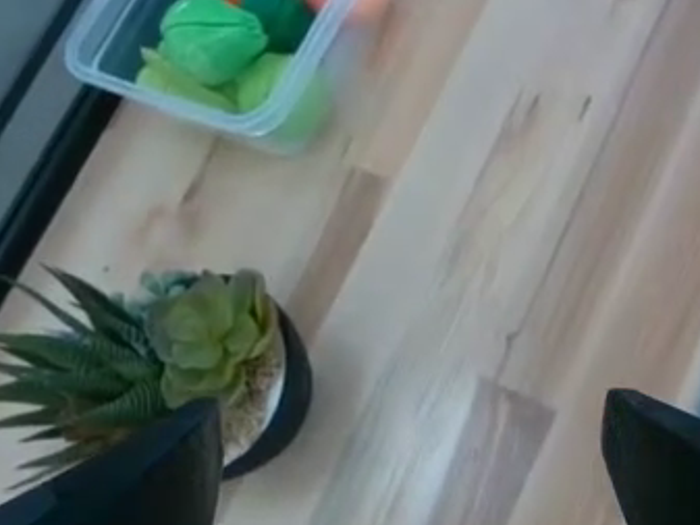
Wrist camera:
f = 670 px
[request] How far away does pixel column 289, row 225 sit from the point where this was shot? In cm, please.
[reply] 40.2
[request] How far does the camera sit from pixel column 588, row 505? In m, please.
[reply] 0.293
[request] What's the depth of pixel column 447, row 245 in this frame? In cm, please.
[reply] 36.3
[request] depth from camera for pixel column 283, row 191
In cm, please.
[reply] 41.3
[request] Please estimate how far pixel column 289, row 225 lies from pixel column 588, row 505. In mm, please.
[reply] 221
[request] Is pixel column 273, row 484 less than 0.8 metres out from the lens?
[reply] Yep.
